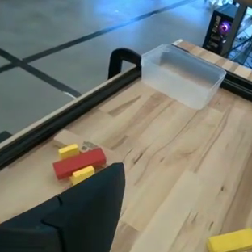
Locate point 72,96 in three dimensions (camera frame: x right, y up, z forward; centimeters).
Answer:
(-37.8, 21.4, 200.7)

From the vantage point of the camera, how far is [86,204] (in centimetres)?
7.4

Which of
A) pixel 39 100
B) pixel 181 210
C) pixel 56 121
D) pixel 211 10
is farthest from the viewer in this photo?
pixel 211 10

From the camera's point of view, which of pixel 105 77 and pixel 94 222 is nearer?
pixel 94 222

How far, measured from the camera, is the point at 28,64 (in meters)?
2.249

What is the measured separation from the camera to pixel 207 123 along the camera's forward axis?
1.862 feet

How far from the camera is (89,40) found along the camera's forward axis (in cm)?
271.2

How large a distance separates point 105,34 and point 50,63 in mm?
813

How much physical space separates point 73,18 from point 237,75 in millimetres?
2732

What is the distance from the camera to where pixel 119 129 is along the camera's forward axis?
522 mm

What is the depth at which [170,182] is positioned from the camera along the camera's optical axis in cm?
43.7

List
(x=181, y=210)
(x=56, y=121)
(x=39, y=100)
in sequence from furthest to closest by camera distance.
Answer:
(x=39, y=100) > (x=56, y=121) > (x=181, y=210)

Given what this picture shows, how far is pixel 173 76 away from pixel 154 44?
7.969ft

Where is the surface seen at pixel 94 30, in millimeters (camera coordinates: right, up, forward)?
(-319, 1030, 2922)

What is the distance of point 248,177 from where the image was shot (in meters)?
0.462

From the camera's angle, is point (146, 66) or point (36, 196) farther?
point (146, 66)

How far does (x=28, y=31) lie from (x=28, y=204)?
2623 millimetres

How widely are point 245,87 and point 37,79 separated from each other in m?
1.744

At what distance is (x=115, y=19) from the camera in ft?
10.569

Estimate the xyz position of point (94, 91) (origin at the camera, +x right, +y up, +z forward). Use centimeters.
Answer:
(-6.5, 7.5, 58.4)

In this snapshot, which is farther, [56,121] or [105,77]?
[105,77]

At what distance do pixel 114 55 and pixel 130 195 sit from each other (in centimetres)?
40.2

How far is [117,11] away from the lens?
343.1 centimetres
